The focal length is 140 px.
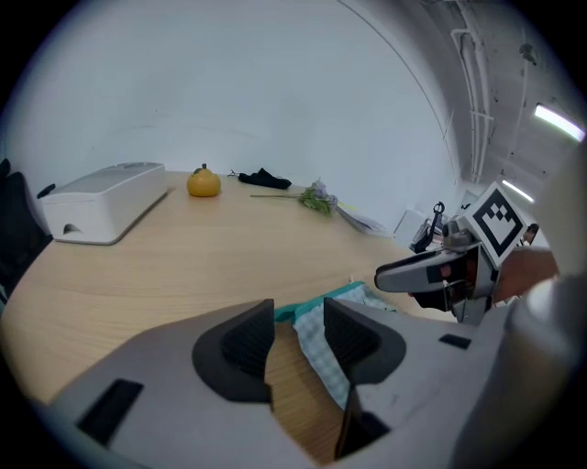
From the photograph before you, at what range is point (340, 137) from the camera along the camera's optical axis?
2.507 ft

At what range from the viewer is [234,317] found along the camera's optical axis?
0.06 m

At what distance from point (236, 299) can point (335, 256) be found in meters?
0.20

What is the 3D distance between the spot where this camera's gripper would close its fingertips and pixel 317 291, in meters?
0.08

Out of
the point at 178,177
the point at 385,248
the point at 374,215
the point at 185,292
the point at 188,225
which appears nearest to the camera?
the point at 185,292

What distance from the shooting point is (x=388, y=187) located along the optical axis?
124.8 centimetres

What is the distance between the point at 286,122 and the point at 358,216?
1.949ft

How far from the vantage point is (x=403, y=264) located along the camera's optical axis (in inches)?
6.66

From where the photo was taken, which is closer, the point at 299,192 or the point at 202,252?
the point at 202,252

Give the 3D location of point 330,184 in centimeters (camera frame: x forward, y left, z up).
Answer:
(94.6, -24.2, 34.5)

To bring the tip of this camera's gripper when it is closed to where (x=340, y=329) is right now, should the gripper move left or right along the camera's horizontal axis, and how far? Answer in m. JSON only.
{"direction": "right", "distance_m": 0.019}

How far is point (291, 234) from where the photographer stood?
11.75 inches

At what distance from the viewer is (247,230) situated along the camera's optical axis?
266mm

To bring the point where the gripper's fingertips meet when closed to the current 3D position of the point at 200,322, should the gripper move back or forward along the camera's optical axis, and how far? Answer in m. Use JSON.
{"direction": "back", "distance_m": 0.056}

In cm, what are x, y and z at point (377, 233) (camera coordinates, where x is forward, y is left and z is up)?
(46.2, -29.3, -0.2)

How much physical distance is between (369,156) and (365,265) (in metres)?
1.03

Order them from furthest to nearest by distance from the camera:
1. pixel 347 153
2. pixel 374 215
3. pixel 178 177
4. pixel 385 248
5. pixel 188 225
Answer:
pixel 374 215
pixel 347 153
pixel 178 177
pixel 385 248
pixel 188 225

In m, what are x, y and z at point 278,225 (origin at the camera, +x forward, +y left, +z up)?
(0.319, 0.043, 0.016)

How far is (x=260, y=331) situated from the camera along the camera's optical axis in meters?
0.07

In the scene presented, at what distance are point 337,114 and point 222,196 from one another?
2.681ft

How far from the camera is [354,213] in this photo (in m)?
0.56

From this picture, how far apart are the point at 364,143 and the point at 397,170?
628 millimetres

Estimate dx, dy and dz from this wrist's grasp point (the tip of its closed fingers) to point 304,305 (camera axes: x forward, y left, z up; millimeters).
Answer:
(28, -1, -25)

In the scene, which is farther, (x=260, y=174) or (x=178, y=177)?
(x=260, y=174)

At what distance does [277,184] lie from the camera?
637 millimetres

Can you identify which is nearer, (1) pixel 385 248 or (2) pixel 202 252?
(2) pixel 202 252

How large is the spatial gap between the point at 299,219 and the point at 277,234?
0.387ft
